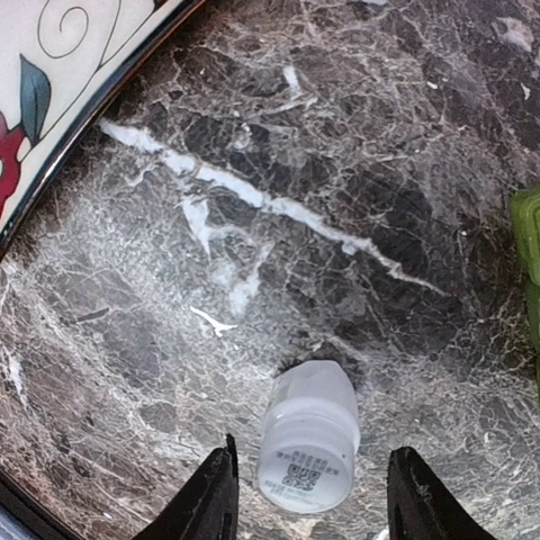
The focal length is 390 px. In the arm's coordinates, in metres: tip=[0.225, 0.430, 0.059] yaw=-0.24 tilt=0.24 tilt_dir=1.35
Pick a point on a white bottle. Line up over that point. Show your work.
White bottle: pixel (311, 424)
Spot straight below the gripper: (312, 466)
Gap right in the picture: about -0.001 m
Gap up in the picture: about 0.013 m
Picture right, in the arm's axes = (cos(yaw), sin(yaw)) = (cos(-0.24), sin(-0.24)) = (0.971, -0.238)
Picture up, in the arm's axes = (-sin(yaw), cos(yaw)) = (0.238, 0.971)
Move = gap right * picture right + gap up * picture up = -0.001 * (0.971, -0.238) + 0.013 * (0.238, 0.971) = (0.002, 0.013) m
Target = tip + move = (0.225, 0.430) + (0.002, 0.013) = (0.227, 0.443) m
Distance to move = sqrt(0.002^2 + 0.013^2) = 0.013 m
Already lined up (within 0.02 m)? 0.013 < 0.02, so yes
